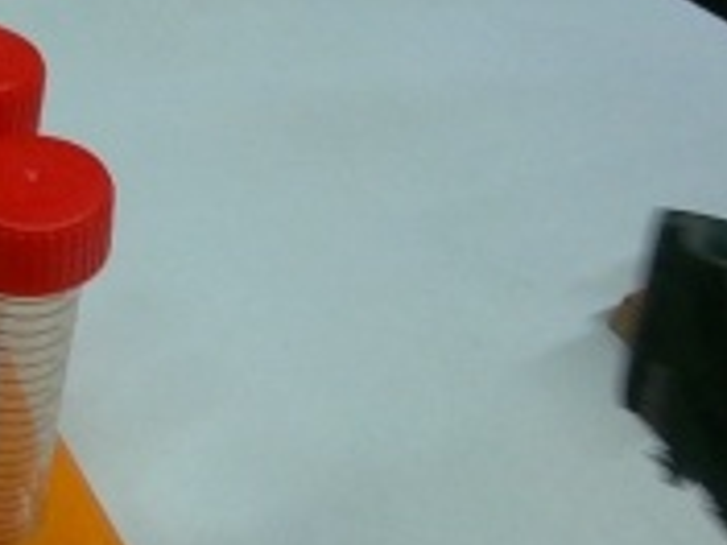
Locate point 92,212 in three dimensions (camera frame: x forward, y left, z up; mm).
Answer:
(106, 33, 7)

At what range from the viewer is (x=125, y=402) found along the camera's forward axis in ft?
0.771

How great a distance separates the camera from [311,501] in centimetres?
23.2

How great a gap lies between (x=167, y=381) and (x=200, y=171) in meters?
0.104

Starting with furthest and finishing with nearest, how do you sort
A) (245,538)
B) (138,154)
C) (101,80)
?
(101,80) > (138,154) > (245,538)

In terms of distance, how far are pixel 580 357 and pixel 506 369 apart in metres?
0.030

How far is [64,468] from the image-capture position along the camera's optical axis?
160 millimetres

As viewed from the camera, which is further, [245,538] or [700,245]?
[245,538]

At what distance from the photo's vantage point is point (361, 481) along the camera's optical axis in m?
0.242

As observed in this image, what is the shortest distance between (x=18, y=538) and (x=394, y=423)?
13.3 cm

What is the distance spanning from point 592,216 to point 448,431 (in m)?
0.146

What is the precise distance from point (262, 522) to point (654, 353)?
150 mm

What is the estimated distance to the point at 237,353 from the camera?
0.860 ft

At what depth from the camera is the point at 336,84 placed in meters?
0.402

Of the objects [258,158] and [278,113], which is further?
[278,113]

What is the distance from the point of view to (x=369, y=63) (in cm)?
42.7

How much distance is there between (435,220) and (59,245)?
24.9 centimetres

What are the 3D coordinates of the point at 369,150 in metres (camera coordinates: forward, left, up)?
(0.368, -0.001, 0.049)

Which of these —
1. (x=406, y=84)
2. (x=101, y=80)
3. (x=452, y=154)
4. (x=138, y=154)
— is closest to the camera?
(x=138, y=154)

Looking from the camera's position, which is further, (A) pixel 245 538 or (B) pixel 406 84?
(B) pixel 406 84

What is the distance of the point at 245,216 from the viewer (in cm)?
31.1

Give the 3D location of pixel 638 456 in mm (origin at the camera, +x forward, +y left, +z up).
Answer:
(283, -77, -53)

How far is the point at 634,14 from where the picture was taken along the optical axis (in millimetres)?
569
